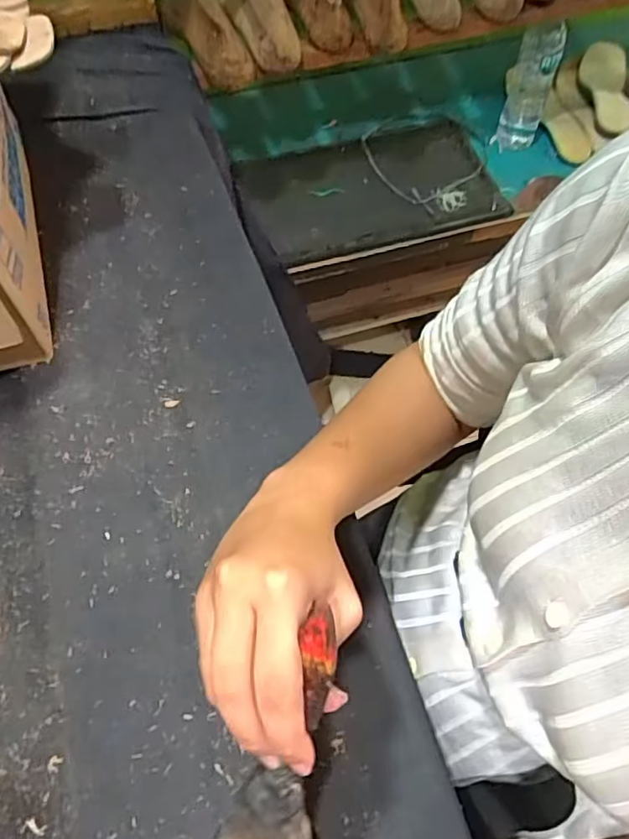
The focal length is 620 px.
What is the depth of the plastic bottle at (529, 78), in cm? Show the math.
Edge pixels: (549, 23), (507, 150)
Physical span: about 21.4 cm
Span in the image = sqrt((549 - 507)^2 + (150 - 23)^2) = 134 px
Distance from the camera = focal length * physical span / span in the image = 620 * 21.4 / 134 = 99.0 cm
